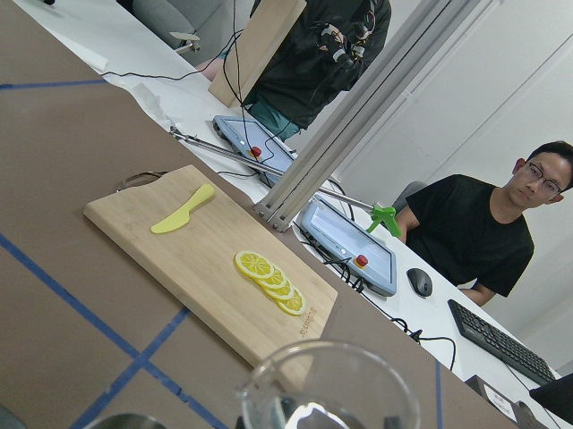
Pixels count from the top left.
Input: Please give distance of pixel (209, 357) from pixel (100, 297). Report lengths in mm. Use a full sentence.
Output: The distance separating pixel (209, 357) and pixel (100, 297) is roughly 132 mm.
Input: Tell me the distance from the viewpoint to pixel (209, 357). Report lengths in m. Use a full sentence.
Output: The range from the camera to pixel (209, 357) is 0.454 m.
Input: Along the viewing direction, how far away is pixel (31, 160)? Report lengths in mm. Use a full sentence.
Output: In this image, the depth of pixel (31, 160) is roughly 508 mm.
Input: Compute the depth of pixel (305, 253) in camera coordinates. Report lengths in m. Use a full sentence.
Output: The range from the camera to pixel (305, 253) is 0.738 m.
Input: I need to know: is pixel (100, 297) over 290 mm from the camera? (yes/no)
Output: yes
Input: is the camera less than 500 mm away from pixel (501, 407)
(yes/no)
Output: no
